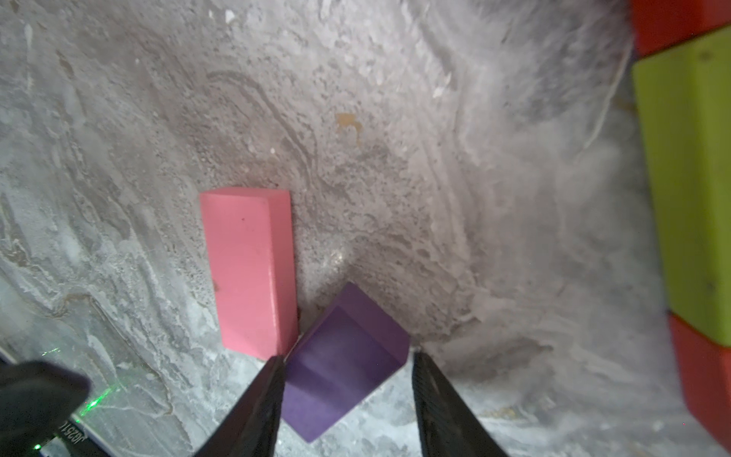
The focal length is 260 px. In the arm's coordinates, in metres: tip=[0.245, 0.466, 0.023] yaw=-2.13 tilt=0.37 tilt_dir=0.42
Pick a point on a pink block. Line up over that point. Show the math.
Pink block: at (249, 269)
Spot straight below the gripper: (352, 371)
Error right in the picture ≈ -0.034 m
Error up in the picture ≈ 0.037 m
Picture right, in the arm's axes = (cos(yaw), sin(yaw)) = (cos(-2.13), sin(-2.13)) = (-0.531, -0.848)
Picture up, in the arm's axes = (-sin(yaw), cos(yaw)) = (0.848, -0.531)
Move = error right × picture right + error up × picture up = -0.034 × (-0.531, -0.848) + 0.037 × (0.848, -0.531) = (0.049, 0.009) m
Goal = tip + move = (0.245, 0.466) + (0.049, 0.009) = (0.294, 0.475) m
Length of the move = √(0.049² + 0.009²) = 0.050 m
Lined up to begin with (within 0.02 m)? 0.050 ≥ 0.02, so no
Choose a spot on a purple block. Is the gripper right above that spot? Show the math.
Purple block: at (343, 356)
Spot straight below the gripper: (352, 371)
Error right in the picture ≈ 0.000 m
Error up in the picture ≈ 0.013 m
Picture right, in the arm's axes = (cos(yaw), sin(yaw)) = (cos(-2.13), sin(-2.13)) = (-0.531, -0.848)
Picture up, in the arm's axes = (-sin(yaw), cos(yaw)) = (0.848, -0.531)
Move = error right × picture right + error up × picture up = 0.000 × (-0.531, -0.848) + 0.013 × (0.848, -0.531) = (0.011, -0.007) m
Goal = tip + move = (0.245, 0.466) + (0.011, -0.007) = (0.256, 0.459) m
Length of the move = √(0.011² + (-0.007)²) = 0.013 m
Lined up (within 0.02 m)? 0.013 < 0.02, so yes
